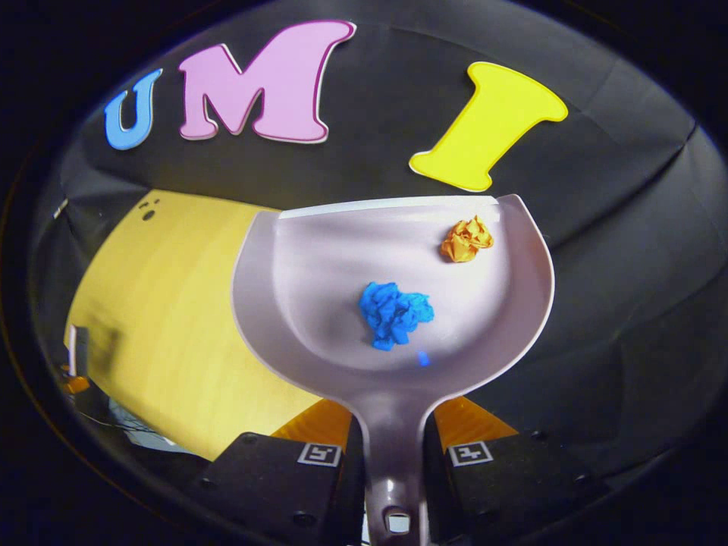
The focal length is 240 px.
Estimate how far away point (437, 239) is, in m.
0.16
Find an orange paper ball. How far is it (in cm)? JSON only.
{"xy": [466, 240], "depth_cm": 15.8}
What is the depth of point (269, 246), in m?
0.17
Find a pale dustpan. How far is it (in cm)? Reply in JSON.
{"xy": [314, 265], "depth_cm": 16.5}
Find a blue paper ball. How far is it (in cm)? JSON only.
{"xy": [394, 312], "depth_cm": 14.7}
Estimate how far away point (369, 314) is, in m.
0.15
